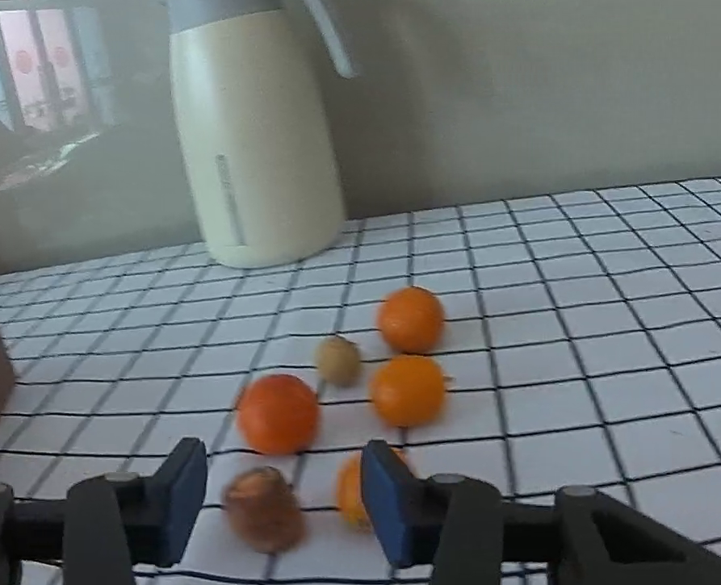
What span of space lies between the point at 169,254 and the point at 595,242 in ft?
1.36

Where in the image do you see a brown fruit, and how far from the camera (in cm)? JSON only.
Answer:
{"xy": [262, 509], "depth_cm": 21.2}

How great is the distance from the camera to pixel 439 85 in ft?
1.90

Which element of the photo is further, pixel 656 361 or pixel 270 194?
pixel 270 194

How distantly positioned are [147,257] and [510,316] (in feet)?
1.32

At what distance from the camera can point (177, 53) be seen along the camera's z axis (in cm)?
47.4

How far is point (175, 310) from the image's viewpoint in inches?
18.38

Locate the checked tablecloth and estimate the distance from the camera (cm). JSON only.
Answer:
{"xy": [621, 327], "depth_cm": 33.4}

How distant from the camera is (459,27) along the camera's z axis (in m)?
0.55

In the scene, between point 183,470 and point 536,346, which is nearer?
point 183,470

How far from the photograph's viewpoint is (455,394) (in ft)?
1.00

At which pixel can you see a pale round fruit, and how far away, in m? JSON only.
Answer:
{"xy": [338, 360], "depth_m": 0.319}

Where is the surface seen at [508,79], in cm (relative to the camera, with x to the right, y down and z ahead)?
(15.2, -21.3, 56.9)

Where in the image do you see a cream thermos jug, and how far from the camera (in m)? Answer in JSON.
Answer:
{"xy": [253, 117], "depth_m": 0.472}

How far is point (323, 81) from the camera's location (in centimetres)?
58.5

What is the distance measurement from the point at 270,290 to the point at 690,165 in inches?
18.43

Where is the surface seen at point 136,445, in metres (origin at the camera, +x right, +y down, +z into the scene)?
(-0.120, 0.083, 0.302)

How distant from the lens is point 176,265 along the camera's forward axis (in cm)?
57.2

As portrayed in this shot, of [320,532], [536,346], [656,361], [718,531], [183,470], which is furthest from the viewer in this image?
[536,346]

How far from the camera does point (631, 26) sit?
0.53 metres

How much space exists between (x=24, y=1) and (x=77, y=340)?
43.5 cm
